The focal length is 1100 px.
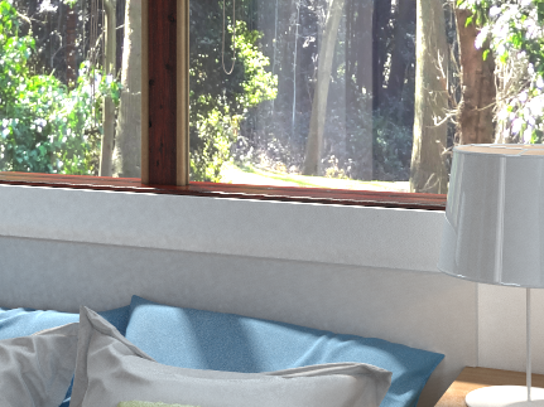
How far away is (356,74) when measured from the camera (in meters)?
3.19

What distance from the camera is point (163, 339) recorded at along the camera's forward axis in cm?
307

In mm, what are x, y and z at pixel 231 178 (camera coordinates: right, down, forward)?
(-123, -77, 3364)

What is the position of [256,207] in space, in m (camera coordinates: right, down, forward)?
(-0.04, 0.01, 3.19)

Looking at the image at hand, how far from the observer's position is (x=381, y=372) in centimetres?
273

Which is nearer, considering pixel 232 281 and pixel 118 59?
pixel 232 281

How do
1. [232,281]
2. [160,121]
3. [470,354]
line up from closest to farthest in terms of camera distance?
[470,354]
[232,281]
[160,121]

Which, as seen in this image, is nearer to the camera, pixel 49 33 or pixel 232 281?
pixel 232 281

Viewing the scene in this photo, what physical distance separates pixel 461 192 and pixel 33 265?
4.88ft

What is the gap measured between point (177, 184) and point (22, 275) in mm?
571

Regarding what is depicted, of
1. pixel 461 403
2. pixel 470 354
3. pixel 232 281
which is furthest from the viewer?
pixel 232 281

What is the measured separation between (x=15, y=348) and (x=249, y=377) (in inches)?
26.0

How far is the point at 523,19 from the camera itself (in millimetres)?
3009

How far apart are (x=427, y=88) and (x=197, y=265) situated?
0.83m

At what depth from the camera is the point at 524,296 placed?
296 cm

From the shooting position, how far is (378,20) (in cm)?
315

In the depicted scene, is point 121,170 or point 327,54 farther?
point 121,170

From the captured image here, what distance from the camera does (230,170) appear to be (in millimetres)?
3361

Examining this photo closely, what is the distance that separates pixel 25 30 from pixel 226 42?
73cm

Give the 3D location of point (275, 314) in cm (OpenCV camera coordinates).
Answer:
(1, 30, 317)

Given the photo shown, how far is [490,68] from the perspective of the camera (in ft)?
10.0

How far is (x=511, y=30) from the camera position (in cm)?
302

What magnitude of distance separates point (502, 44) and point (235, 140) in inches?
32.8
